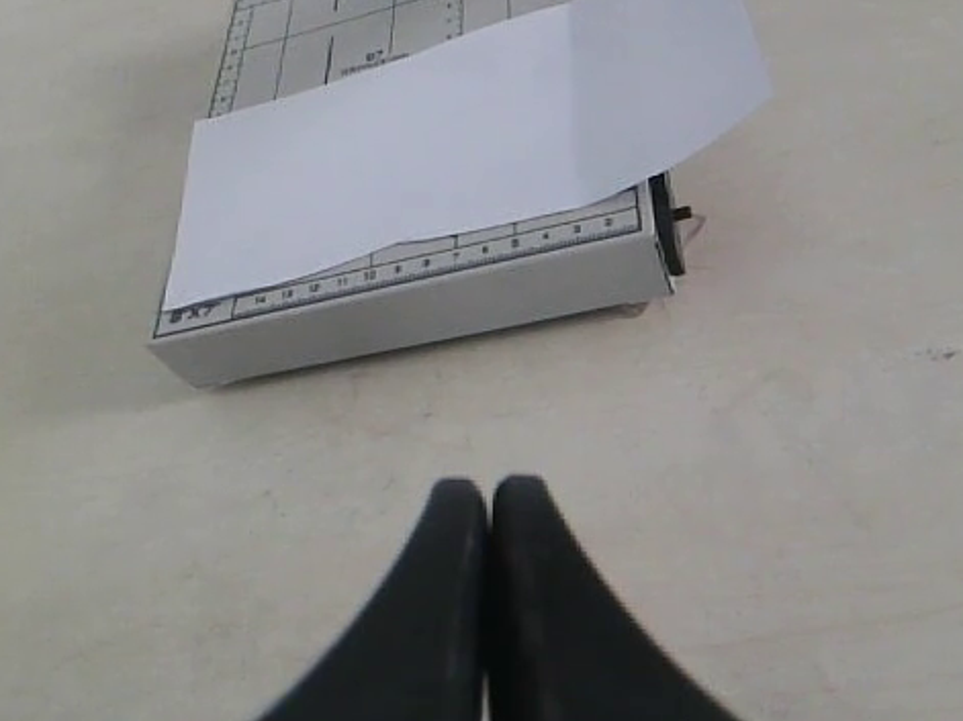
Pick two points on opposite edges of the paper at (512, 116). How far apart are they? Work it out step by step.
Real size ~ 21.4 cm
Opposite edges: (176, 249), (749, 24)
Size in pixels = sqrt((749 - 176)**2 + (249 - 24)**2) = 616 px
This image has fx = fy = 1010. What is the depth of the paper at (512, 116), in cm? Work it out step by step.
Depth = focal length * real size / size in pixels = 1010 * 21.4 / 616 = 35.1 cm
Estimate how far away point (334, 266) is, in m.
0.338
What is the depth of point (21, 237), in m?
0.474
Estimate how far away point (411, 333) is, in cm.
34.1
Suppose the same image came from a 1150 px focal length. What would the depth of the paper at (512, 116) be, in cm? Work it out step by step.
Depth = focal length * real size / size in pixels = 1150 * 21.4 / 616 = 40.0 cm
